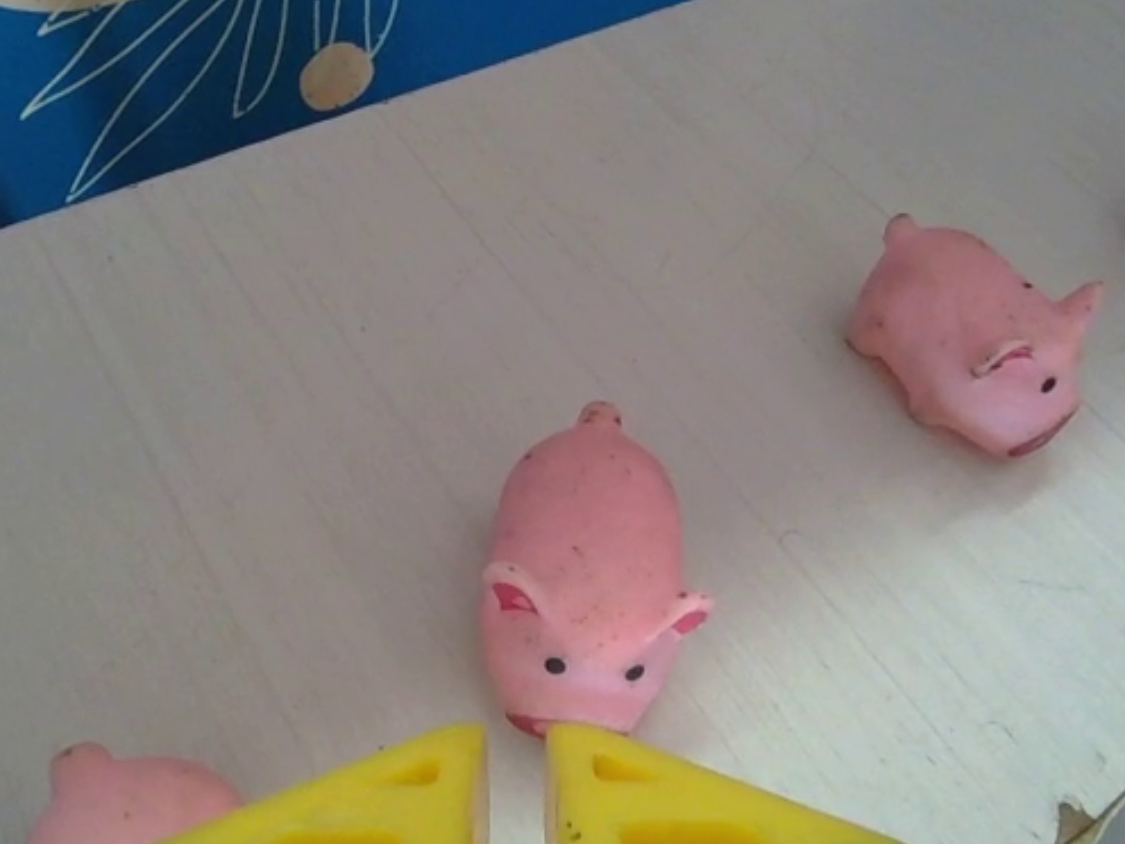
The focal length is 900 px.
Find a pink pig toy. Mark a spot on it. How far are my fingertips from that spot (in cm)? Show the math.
Where the fingertips would meet: at (517, 769), depth ≈ 9.4 cm
Pink pig toy: at (983, 352), depth ≈ 15.9 cm
Ahead = object depth - fingertip depth = 15.9 - 9.4 = 6.5 cm
Right of the fingertips ≈ 8.5 cm
Down from the fingertips ≈ -5.0 cm
Distance = √(ahead² + right² + down²) = √(6.5² + 8.5² + (-5.0)²) = 11.8 cm
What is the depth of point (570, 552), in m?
0.128
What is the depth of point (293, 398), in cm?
16.4
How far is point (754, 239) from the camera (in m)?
0.198
